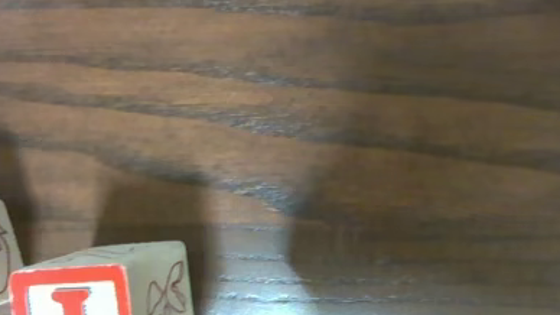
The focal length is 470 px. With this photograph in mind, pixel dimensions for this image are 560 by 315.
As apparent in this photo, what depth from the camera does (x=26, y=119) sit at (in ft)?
0.471

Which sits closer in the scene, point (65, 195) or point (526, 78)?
point (526, 78)

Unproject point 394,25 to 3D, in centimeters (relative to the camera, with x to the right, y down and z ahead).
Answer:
(2.9, -3.3, 11.8)

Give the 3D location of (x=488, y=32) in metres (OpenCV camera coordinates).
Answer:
(0.051, -0.031, 0.113)

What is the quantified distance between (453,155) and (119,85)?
93 millimetres

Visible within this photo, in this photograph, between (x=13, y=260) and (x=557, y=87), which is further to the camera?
(x=13, y=260)

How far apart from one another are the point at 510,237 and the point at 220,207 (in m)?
0.076

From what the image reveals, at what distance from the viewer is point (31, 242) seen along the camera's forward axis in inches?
5.63

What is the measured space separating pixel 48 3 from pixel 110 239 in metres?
0.070

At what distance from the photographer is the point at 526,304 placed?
11.0cm

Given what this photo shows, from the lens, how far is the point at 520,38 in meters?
0.111

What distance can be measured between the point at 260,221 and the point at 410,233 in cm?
4.0

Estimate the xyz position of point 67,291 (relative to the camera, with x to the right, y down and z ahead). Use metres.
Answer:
(-0.047, 0.029, 0.105)

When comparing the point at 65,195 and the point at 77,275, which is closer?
the point at 77,275

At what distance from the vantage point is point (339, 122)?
121 millimetres

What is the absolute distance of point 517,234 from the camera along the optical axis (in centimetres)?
11.0

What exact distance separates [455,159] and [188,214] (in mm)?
73

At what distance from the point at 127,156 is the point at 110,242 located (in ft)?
0.082

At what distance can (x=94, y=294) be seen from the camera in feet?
0.338

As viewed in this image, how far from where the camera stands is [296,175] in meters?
0.124

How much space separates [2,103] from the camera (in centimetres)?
14.6
